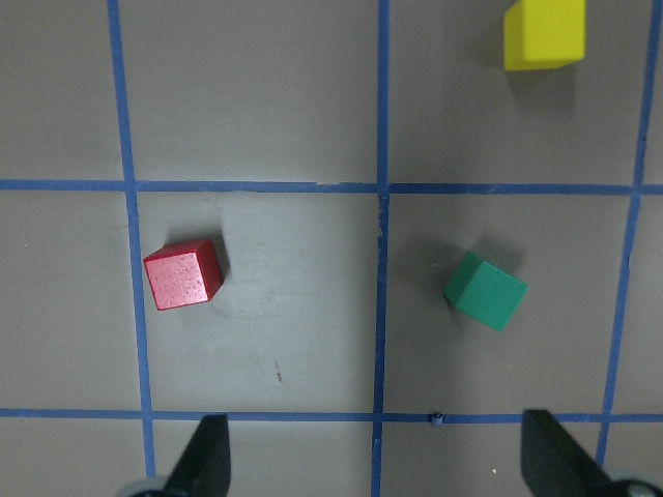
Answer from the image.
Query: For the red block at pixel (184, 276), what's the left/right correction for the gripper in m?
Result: 0.145 left
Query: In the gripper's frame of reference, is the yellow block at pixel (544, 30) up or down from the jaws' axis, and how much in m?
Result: 0.207 up
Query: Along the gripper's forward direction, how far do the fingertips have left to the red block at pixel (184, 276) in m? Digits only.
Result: 0.262
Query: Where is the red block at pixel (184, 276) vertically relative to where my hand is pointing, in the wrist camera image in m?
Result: 0.005 up
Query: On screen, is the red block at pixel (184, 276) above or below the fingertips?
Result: above
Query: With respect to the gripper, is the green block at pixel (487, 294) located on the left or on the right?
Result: right
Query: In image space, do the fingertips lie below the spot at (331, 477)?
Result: no
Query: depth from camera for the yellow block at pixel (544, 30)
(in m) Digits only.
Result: 0.382
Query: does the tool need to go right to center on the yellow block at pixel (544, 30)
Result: yes
